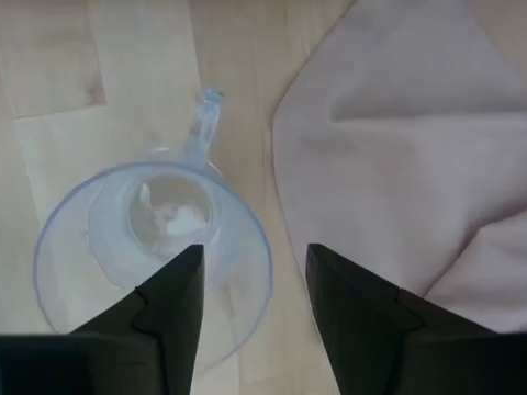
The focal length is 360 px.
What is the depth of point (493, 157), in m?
0.184
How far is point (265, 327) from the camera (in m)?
0.209
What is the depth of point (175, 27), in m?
0.169
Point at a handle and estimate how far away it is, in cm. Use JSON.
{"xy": [198, 144], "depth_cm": 18.2}
